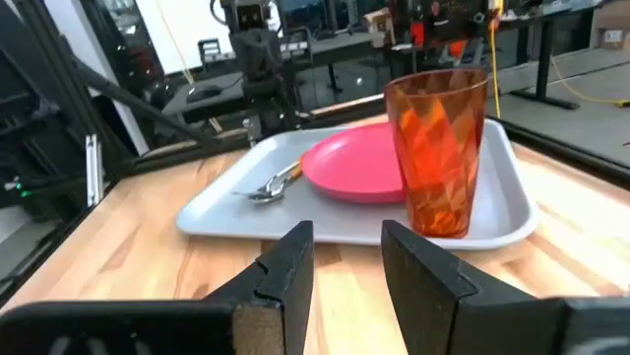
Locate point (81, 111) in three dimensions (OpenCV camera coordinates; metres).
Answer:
(-0.473, -0.133, 0.629)

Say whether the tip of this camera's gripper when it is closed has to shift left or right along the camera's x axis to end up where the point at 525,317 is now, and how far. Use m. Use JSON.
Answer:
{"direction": "right", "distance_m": 0.017}

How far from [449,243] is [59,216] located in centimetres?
320.8

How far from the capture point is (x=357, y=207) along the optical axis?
0.420 meters

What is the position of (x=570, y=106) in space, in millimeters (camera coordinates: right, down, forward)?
(2119, -614, 2666)

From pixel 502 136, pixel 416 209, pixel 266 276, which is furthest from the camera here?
pixel 502 136

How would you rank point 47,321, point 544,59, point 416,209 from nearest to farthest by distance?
point 47,321 → point 416,209 → point 544,59

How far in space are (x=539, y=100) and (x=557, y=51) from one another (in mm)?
1421

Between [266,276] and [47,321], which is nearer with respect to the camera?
[47,321]

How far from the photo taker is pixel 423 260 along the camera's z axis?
7.4 centimetres

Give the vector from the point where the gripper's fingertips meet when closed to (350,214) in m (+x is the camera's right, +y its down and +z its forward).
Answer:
(0.030, 0.027, 0.301)

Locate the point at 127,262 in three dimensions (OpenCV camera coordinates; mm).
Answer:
(-250, 109, 414)

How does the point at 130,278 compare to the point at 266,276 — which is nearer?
the point at 266,276

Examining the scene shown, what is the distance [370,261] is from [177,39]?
2.952 meters

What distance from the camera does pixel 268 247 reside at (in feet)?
1.272

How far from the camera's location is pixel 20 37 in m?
2.232

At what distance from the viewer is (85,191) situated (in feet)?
2.266

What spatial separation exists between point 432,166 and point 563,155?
26.1cm

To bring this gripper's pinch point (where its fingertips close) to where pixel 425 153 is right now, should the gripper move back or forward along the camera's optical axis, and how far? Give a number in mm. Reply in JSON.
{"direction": "forward", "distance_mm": 178}

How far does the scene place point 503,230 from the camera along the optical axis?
1.106 feet

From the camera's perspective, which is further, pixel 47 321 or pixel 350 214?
pixel 350 214

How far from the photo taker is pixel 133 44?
289.4 cm

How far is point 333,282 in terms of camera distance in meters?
0.316

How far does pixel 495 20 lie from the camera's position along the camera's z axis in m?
2.188

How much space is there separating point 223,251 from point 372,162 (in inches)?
10.25

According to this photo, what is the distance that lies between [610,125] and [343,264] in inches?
111.24

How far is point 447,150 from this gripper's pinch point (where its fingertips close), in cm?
20.2
